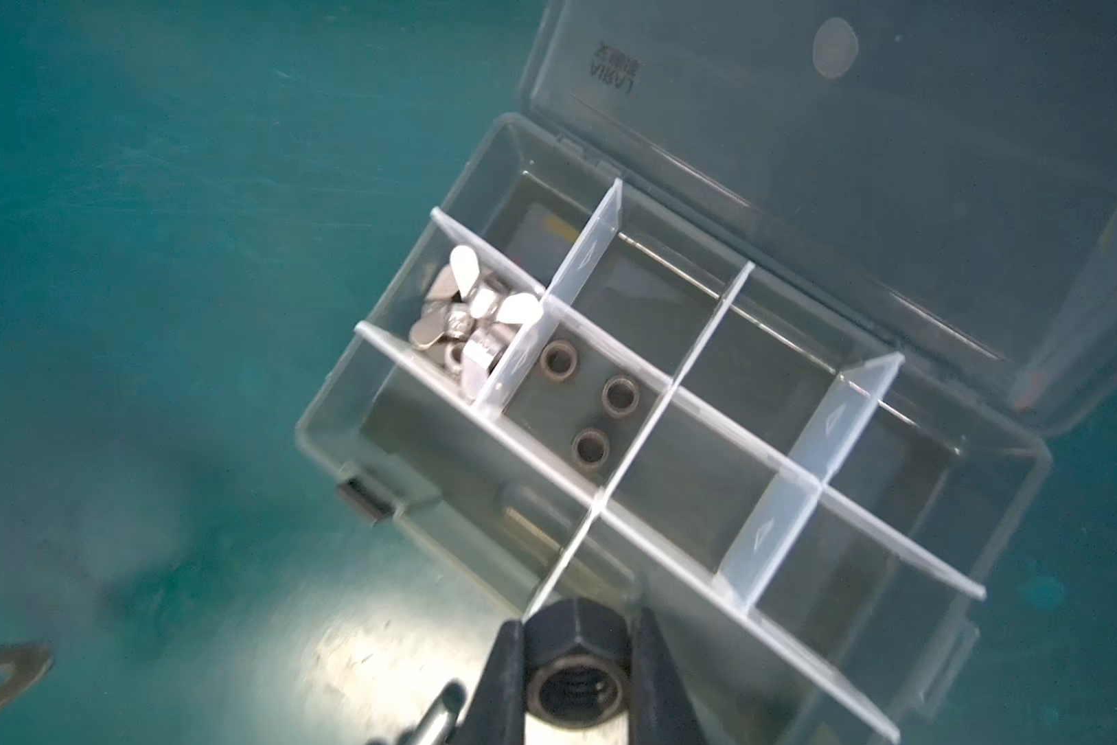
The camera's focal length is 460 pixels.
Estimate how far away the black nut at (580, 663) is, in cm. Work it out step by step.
Actual size: about 1.8 cm
Opposite edges: (526, 663), (629, 663)
Size in pixels = 629 - 526 = 103 px
Distance from the camera = focal length * actual size / size in pixels = 460 * 1.8 / 103 = 8.0 cm
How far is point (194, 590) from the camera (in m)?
0.282
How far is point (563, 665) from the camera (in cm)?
8.2
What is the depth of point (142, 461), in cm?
29.4
